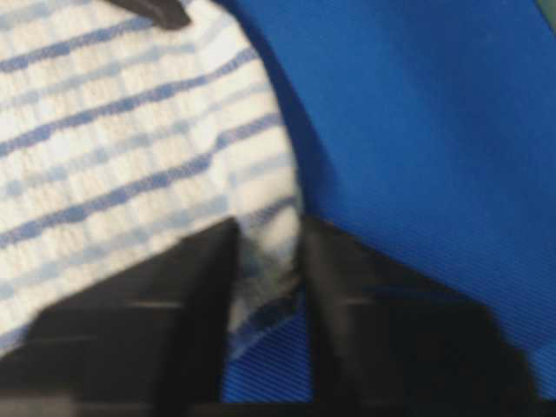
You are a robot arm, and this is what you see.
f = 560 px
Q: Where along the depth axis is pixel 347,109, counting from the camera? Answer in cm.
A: 17.3 centimetres or so.
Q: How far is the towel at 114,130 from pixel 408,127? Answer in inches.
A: Looks like 3.6 inches.
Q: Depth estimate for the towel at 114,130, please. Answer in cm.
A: The towel at 114,130 sits about 17.3 centimetres away.
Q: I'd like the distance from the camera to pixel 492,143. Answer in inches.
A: Estimated at 6.9 inches.
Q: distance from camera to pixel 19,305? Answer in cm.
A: 16.4 centimetres, roughly.
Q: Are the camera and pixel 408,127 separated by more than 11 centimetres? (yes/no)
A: yes
